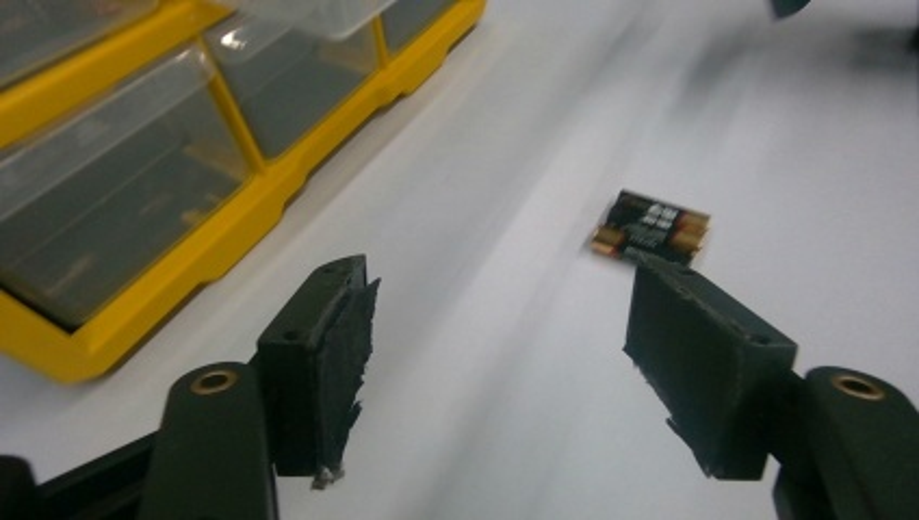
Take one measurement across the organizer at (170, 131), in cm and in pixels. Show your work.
Real span ≈ 11.9 cm
Edge pixels: (104, 32), (281, 216)
Span in the image = √((281 − 104)² + (216 − 32)²) = 255 px
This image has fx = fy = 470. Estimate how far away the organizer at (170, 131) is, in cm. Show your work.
Depth = focal length × real span / span in the image = 470 × 11.9 / 255 = 21.9 cm
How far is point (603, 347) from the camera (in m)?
0.23
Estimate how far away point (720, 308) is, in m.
0.08
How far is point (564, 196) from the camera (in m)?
0.28
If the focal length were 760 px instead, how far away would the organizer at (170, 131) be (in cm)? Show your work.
Depth = focal length × real span / span in the image = 760 × 11.9 / 255 = 35.5 cm
